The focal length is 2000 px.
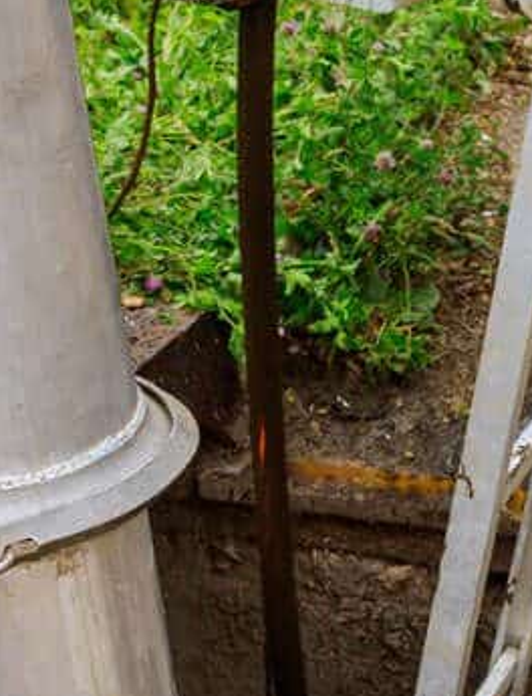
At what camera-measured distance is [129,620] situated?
6.91 ft

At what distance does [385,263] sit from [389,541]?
1.79ft

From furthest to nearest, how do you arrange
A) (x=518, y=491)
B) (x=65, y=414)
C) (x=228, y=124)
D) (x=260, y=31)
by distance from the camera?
(x=228, y=124) → (x=518, y=491) → (x=260, y=31) → (x=65, y=414)

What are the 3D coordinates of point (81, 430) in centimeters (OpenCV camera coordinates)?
(-18, 8, 199)

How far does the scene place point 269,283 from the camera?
2649 mm

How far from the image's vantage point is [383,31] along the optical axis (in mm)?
4506

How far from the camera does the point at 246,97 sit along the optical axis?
2508 mm

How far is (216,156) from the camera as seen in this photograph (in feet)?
12.8

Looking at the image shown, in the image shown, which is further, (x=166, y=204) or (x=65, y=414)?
(x=166, y=204)

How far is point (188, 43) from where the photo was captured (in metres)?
4.46

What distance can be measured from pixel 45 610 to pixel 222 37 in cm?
265

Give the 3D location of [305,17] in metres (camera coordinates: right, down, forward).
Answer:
(0.09, -0.75, 4.61)

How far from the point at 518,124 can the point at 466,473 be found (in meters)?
1.96

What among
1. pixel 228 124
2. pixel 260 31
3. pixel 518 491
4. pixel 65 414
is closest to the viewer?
pixel 65 414

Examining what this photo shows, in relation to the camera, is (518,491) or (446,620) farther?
(518,491)

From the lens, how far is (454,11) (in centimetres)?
463

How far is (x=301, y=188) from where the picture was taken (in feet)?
12.7

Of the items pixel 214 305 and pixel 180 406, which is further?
pixel 214 305

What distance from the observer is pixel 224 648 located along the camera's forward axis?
12.2 ft

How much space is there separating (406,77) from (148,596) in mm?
2297

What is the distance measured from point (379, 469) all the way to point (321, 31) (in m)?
1.46

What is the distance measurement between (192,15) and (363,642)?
1.69 meters

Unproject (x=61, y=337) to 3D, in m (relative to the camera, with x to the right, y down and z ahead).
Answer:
(-0.20, -0.01, 1.95)
